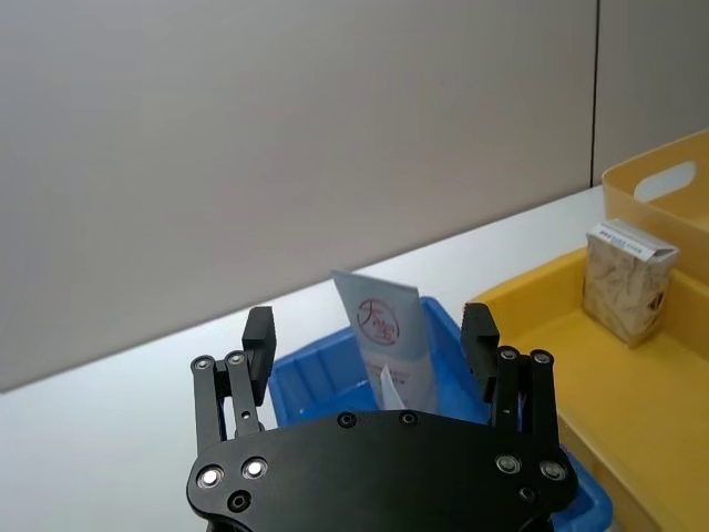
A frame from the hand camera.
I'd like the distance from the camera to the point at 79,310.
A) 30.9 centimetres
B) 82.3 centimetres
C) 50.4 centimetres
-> C)
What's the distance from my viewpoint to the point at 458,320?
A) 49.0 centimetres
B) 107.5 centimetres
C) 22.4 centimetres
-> A)
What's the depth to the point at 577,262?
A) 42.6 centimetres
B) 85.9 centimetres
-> A)
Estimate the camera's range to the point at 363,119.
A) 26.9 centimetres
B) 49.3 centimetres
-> B)
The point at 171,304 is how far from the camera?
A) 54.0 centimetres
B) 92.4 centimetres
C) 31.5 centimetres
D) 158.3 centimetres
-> A)
